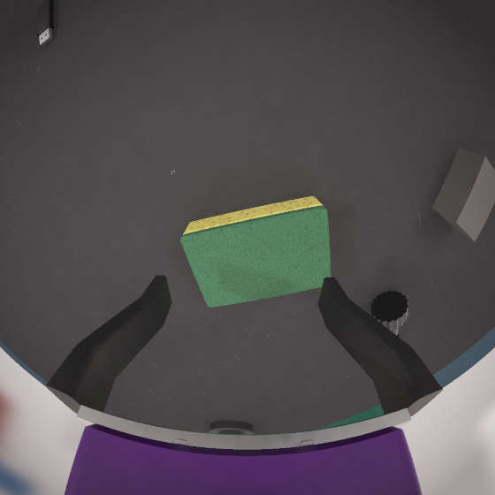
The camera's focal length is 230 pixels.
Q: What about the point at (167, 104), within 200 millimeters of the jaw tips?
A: Yes
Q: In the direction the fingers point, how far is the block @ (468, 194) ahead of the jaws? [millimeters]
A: 27 millimeters
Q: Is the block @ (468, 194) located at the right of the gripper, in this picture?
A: Yes
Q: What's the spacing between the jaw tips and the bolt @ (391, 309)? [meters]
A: 0.150 meters
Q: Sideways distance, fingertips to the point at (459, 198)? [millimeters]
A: Right by 174 millimeters
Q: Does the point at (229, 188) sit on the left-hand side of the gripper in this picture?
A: Yes
